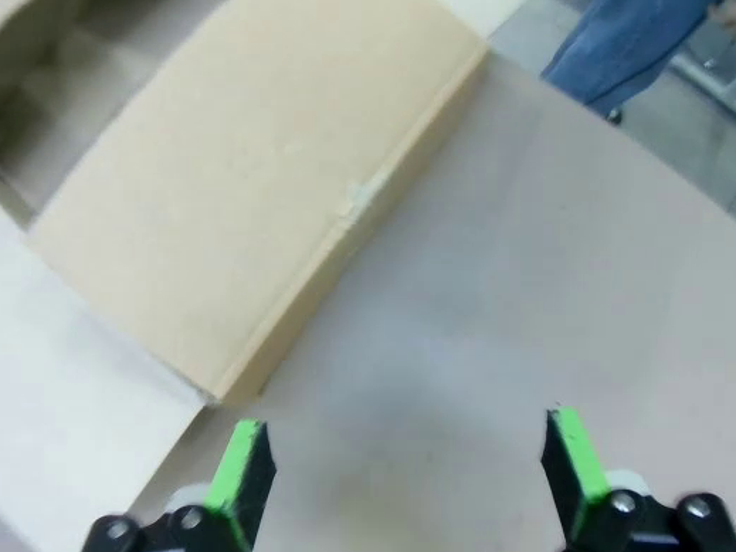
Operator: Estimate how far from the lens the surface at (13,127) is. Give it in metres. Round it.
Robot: It's 0.36 metres away.
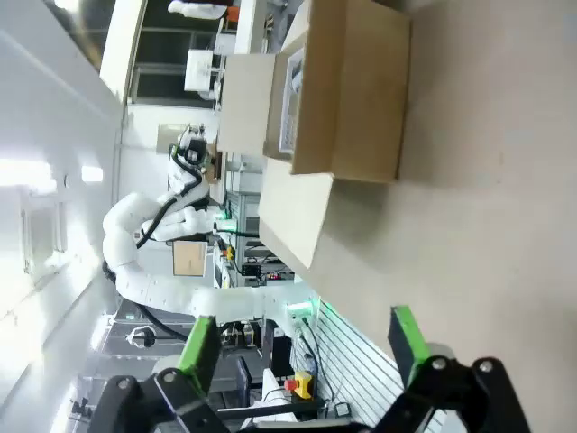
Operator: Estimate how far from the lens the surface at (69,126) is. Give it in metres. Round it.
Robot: It's 2.67 metres away.
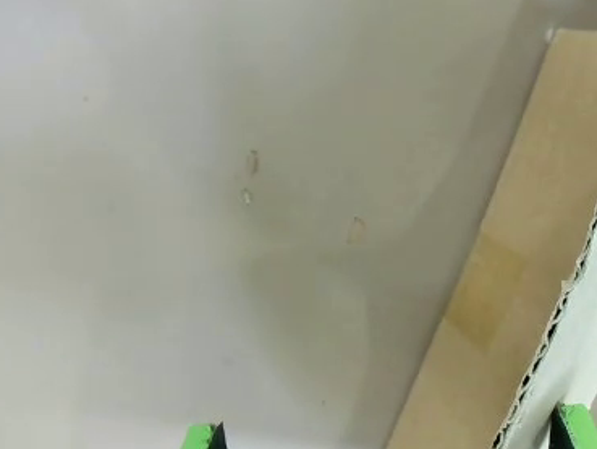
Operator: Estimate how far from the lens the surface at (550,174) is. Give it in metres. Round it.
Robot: It's 0.24 metres away.
